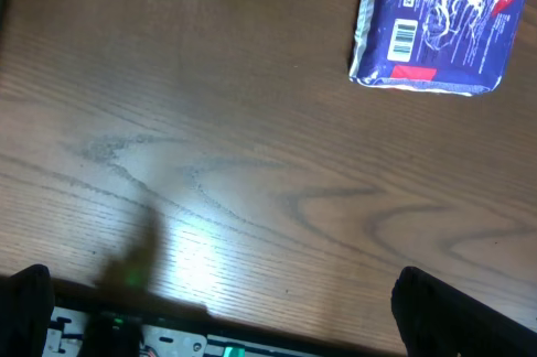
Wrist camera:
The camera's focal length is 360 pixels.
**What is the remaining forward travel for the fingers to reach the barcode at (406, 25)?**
9.4 in.

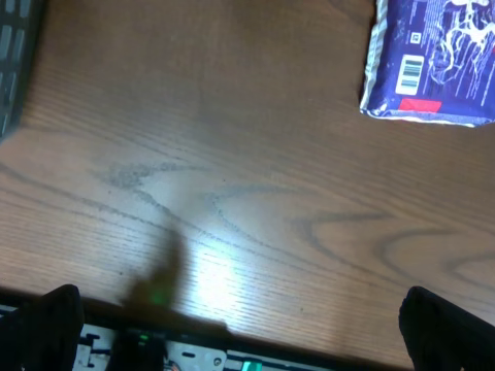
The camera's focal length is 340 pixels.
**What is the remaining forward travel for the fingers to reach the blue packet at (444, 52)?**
10.0 in.

